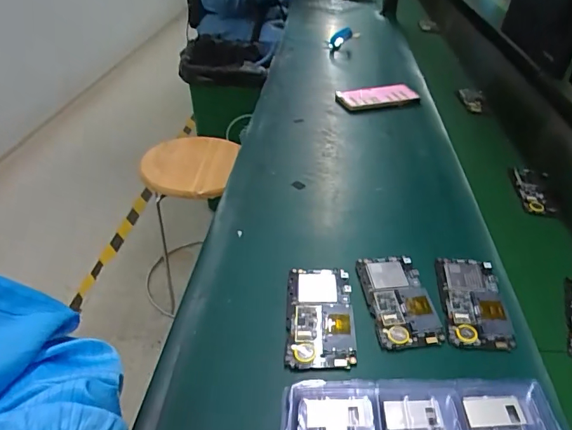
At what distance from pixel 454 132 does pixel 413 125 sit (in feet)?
0.638

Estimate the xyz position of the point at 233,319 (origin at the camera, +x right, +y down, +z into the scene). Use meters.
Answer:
(-0.051, 0.105, 0.455)

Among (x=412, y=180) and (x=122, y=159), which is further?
(x=122, y=159)

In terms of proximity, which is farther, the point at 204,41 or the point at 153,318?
the point at 204,41

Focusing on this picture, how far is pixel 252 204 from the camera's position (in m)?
0.615

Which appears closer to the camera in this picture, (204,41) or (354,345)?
(354,345)

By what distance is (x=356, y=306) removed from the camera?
1.493 ft

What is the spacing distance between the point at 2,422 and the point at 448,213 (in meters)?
0.506

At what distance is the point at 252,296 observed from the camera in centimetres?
47.6

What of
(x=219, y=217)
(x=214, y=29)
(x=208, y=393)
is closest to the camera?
(x=208, y=393)

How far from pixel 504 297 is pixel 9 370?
432mm

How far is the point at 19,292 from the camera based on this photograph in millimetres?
308

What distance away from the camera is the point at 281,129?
82.4cm

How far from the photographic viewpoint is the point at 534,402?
0.320 m

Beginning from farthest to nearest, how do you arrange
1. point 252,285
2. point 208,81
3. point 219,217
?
point 208,81, point 219,217, point 252,285

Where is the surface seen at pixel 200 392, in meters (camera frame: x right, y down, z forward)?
(-0.074, 0.155, 0.398)

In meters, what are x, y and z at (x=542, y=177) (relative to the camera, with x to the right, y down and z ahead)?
(0.418, -0.061, 0.683)

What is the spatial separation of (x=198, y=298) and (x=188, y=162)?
30.81 inches

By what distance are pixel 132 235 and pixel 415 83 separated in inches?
44.81

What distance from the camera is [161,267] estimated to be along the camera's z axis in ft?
4.832

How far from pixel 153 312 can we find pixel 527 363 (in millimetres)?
1185

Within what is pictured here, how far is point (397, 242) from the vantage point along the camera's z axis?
1.762ft

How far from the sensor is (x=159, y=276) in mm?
1462
